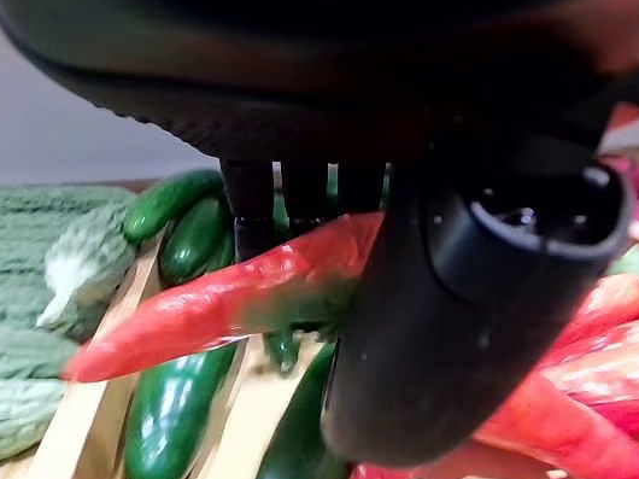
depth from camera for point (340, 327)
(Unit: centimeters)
9.0 cm

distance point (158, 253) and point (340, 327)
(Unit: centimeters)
19.5 cm

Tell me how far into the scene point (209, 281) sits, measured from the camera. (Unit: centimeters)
9.5 cm

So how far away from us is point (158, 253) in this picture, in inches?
9.8 in

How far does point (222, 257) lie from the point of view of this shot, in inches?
11.4 in

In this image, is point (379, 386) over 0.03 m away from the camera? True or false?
true

